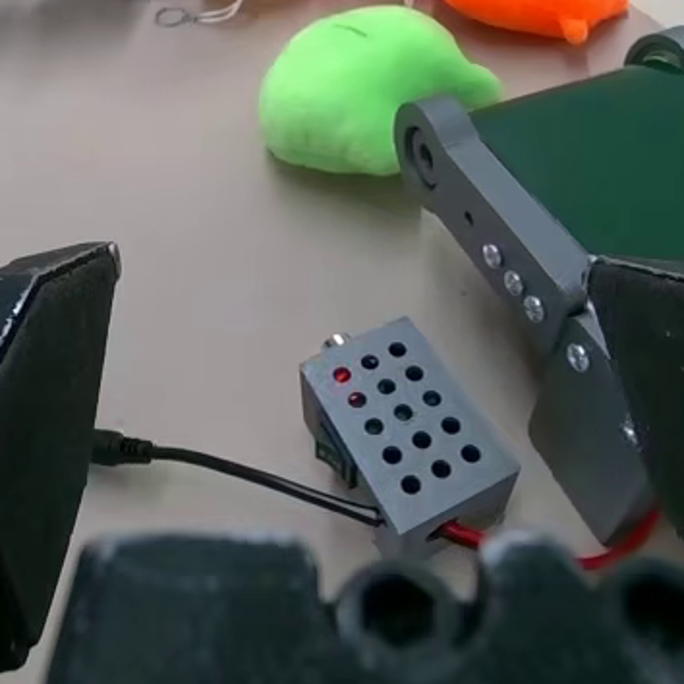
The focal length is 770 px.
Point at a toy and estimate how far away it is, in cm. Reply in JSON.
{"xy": [337, 85], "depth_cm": 30.5}
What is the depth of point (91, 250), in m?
0.091
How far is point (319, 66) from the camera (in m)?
0.316
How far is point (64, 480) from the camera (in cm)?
7.9
